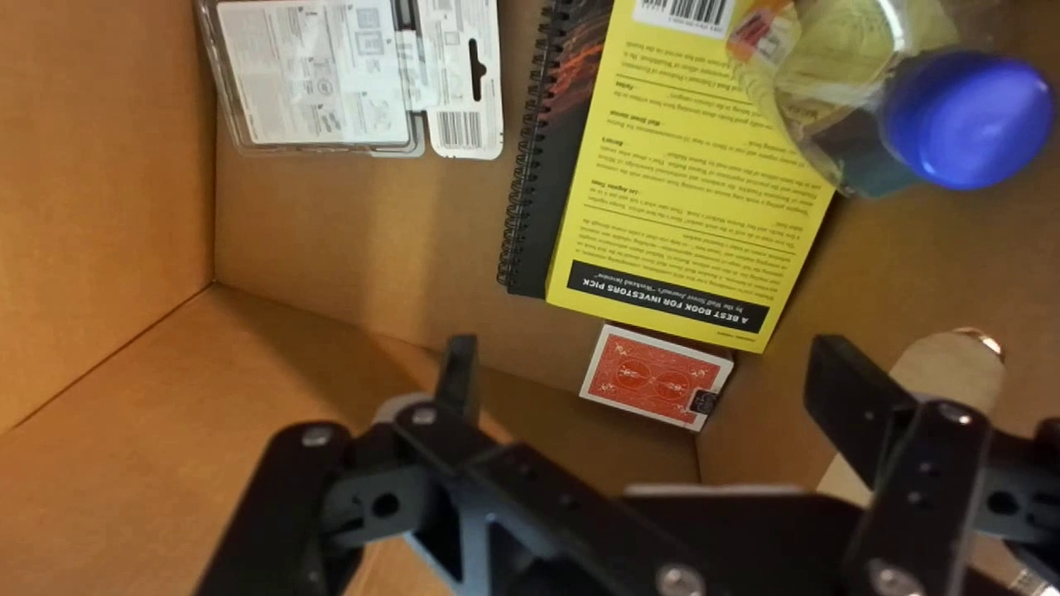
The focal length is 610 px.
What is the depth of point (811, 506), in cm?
9.4
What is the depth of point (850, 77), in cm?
18.0
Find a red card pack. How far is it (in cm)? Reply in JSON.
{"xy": [654, 376], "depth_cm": 42.3}
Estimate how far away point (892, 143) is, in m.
0.16
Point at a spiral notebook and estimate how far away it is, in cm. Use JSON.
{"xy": [534, 249], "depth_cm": 40.0}
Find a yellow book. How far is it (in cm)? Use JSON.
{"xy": [687, 208], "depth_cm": 34.0}
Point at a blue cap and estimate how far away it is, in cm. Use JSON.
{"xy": [965, 120], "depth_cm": 13.9}
